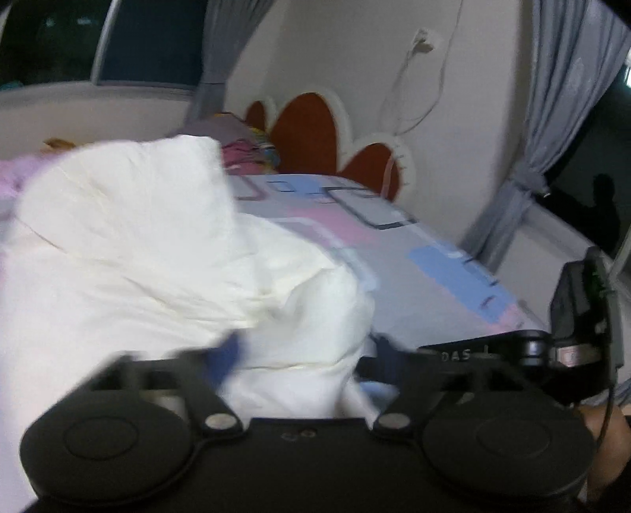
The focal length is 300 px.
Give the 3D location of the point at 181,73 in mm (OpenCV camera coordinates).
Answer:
(-865, -1272, 1499)

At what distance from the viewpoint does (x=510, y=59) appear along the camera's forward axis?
28.29 inches

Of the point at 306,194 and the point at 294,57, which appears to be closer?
the point at 306,194

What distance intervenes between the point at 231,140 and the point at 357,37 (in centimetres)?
89.6

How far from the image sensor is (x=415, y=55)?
101.5 cm

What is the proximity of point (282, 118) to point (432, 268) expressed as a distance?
1.408m

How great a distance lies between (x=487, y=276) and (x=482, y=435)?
0.786 meters

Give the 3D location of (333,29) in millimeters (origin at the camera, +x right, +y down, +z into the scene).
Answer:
(131, -1378, 1299)

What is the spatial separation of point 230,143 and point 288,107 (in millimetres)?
451

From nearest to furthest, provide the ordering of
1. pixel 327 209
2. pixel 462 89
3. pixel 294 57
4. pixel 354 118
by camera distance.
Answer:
1. pixel 327 209
2. pixel 462 89
3. pixel 354 118
4. pixel 294 57

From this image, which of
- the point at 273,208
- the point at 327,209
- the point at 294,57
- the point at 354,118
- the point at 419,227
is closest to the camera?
the point at 273,208

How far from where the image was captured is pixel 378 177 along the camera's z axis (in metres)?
1.208

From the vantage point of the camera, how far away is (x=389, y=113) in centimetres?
118.1

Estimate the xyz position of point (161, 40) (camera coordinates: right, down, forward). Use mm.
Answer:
(-957, -1439, 1262)

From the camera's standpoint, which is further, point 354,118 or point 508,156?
point 354,118

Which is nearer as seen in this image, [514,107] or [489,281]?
[489,281]

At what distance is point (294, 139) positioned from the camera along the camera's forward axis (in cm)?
155.2

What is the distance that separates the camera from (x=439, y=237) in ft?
2.658

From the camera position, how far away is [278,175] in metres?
0.860

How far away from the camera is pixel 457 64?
2.930 ft

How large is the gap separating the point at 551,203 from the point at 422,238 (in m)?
0.618

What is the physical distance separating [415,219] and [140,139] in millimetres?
1726

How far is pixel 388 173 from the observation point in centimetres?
117.3
